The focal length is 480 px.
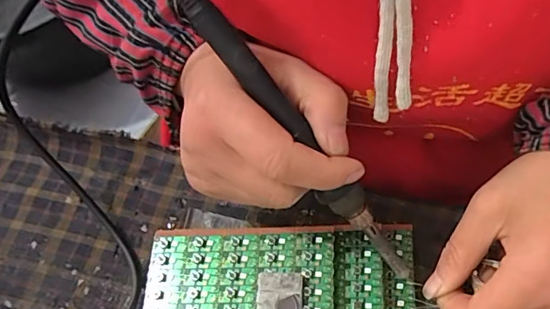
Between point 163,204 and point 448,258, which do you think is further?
point 163,204

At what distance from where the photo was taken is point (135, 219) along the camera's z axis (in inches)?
12.87

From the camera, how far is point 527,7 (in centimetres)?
19.5

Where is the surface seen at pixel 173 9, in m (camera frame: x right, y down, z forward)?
(-0.054, -0.079, 0.286)

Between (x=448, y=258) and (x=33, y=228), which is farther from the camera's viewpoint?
(x=33, y=228)

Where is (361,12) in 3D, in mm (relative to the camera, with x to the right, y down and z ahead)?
(37, -59, 206)

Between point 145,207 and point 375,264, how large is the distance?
0.515 ft

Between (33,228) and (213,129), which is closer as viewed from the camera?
(213,129)

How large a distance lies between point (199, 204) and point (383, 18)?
176 mm

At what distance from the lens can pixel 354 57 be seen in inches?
8.67

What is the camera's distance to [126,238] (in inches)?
12.61

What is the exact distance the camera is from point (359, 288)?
262 mm

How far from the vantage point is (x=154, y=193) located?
33.4 centimetres

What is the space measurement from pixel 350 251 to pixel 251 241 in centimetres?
5.7

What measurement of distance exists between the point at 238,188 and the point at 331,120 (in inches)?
2.32

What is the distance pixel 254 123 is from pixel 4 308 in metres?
0.21

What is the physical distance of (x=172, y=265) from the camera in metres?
0.28

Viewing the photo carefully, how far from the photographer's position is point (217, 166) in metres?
0.24

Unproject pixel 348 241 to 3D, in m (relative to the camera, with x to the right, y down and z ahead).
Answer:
(0.044, 0.051, 0.278)

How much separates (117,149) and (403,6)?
228mm

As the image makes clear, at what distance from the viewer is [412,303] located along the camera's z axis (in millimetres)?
263
